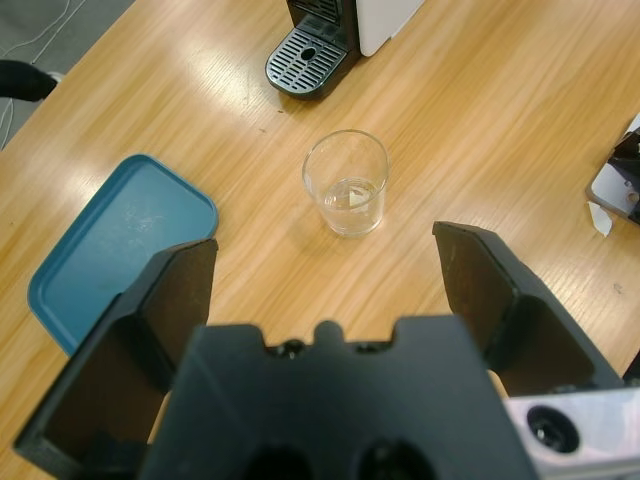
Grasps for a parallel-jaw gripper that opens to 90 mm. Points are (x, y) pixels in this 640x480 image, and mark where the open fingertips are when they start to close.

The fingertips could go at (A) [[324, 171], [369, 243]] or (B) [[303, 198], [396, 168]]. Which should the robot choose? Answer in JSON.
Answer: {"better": "B", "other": "finger_hits_object"}

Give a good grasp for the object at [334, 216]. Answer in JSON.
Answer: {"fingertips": [[300, 189], [397, 164]]}

